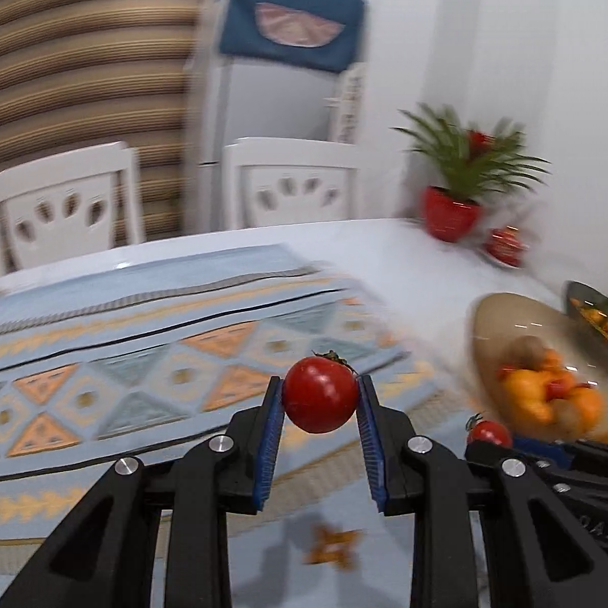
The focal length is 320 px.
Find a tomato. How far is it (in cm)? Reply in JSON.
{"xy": [319, 394], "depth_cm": 10.4}
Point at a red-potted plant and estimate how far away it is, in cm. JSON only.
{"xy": [475, 163], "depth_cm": 59.4}
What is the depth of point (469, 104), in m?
0.677
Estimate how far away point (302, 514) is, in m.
0.189
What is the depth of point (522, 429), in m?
0.234
